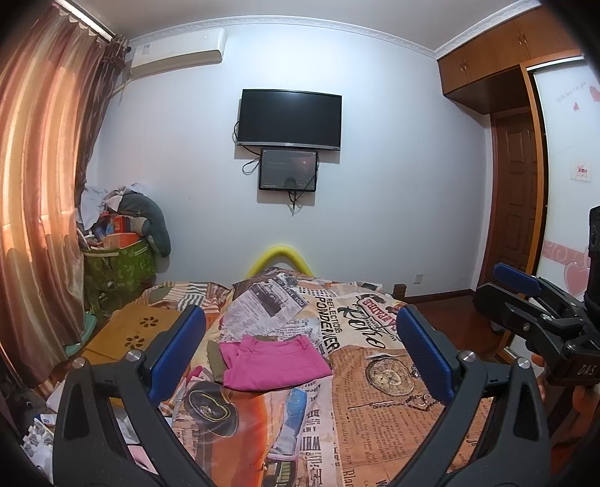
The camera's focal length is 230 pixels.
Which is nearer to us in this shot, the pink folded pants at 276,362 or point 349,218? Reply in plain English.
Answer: The pink folded pants at 276,362, it seems.
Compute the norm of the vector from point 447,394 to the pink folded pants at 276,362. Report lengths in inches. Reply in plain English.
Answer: Just about 21.7in.
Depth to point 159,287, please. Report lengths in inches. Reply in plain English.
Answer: Maybe 40.3in.
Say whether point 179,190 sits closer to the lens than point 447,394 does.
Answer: nope
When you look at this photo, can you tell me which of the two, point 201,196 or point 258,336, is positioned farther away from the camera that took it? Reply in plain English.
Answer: The more distant is point 201,196.
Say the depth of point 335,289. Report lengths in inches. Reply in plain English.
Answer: Point 335,289 sits about 37.3in away.
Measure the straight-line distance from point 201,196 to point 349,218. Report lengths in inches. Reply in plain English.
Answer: Around 44.5in.
